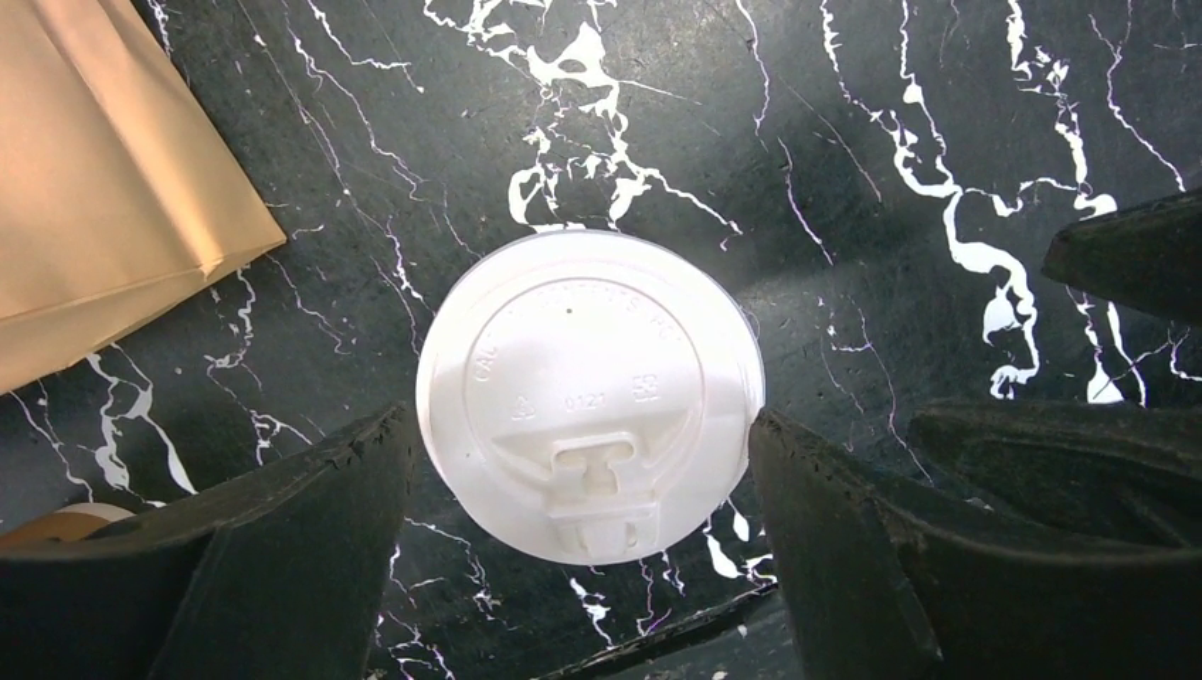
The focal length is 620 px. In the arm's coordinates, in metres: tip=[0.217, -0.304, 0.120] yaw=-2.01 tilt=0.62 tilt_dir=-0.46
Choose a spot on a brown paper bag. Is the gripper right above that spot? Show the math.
Brown paper bag: pixel (114, 186)
Spot straight below the gripper: (580, 415)
Error right in the image ≈ -0.125 m
Error up in the image ≈ 0.055 m
Image right, in the arm's axes = (cos(yaw), sin(yaw)) = (cos(-2.01), sin(-2.01)) = (-0.425, -0.905)
Image up, in the arm's axes = (-sin(yaw), cos(yaw)) = (0.905, -0.425)
Move = error right × image right + error up × image up = -0.125 × (-0.425, -0.905) + 0.055 × (0.905, -0.425) = (0.103, 0.090) m
Target = tip + move = (0.217, -0.304) + (0.103, 0.090) = (0.320, -0.214) m
Length of the move = √(0.103² + 0.090²) = 0.137 m
Lined up (within 0.02 m)? 0.137 ≥ 0.02, so no
